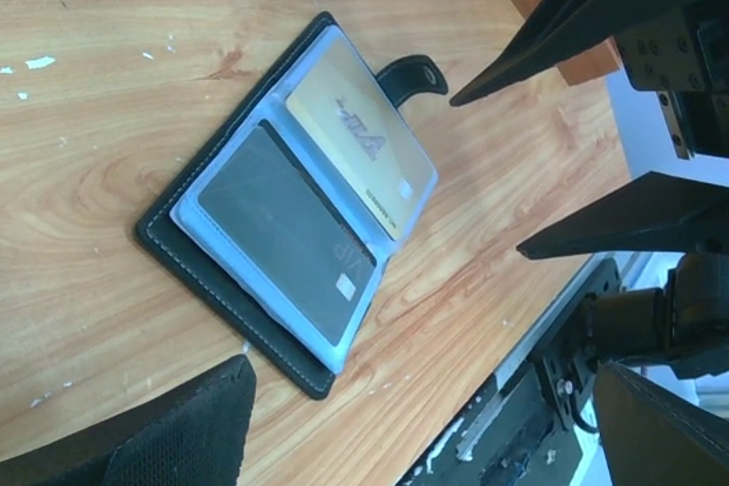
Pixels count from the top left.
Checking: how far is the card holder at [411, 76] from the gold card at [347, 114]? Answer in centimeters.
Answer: 5.5
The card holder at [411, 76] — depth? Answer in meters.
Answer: 0.309
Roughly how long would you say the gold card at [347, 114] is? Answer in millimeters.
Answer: 83
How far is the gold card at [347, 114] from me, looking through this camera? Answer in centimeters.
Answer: 27.4
